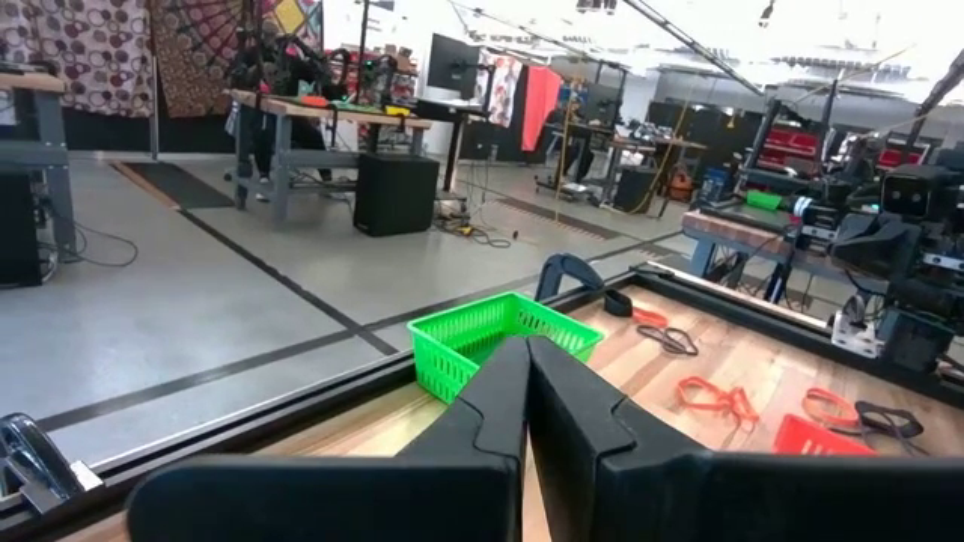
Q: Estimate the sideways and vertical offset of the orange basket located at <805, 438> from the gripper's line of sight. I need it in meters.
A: right by 0.230 / down by 0.185
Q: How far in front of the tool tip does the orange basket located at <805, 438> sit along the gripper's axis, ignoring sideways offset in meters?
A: 0.205
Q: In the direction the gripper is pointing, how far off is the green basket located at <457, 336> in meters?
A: 0.308
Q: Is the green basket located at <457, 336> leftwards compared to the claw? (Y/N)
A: Y
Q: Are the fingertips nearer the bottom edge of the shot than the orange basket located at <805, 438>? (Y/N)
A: N
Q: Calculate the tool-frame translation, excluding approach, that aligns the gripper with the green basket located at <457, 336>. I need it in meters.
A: left by 0.037 / down by 0.151
